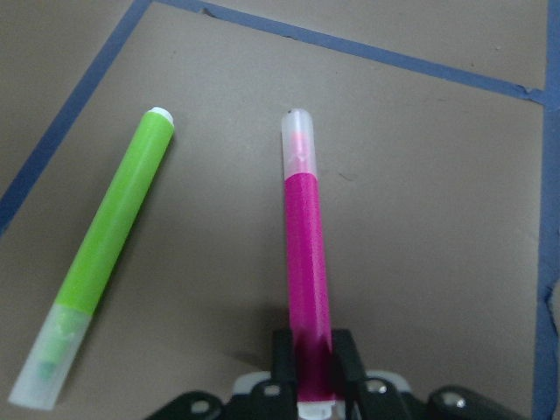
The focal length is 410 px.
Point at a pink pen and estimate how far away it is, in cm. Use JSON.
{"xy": [307, 279], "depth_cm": 15.9}
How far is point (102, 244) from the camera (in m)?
0.17
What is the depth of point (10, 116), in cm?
20.5
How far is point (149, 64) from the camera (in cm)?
22.2
